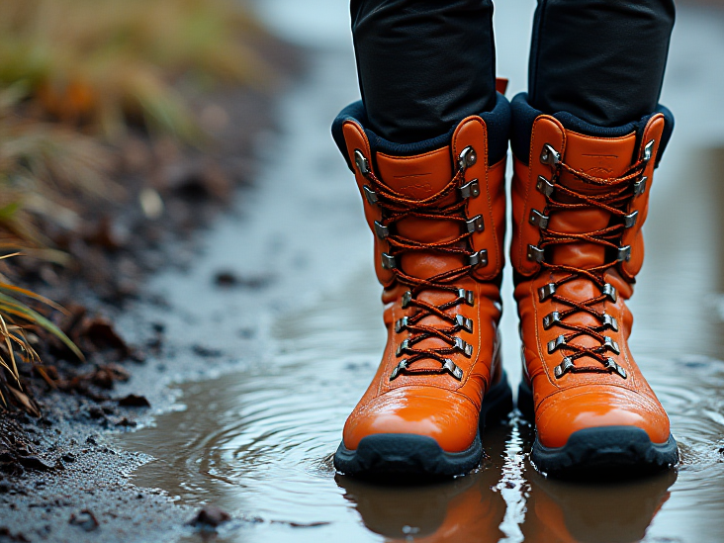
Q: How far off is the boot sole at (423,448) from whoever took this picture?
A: 119 cm
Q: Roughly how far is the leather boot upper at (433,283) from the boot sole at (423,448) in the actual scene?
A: 15 cm
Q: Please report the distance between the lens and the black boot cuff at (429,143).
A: 124 cm
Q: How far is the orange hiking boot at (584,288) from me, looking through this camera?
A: 130 cm
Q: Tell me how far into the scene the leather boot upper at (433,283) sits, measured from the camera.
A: 128 cm
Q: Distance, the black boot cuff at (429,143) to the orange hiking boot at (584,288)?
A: 17 cm
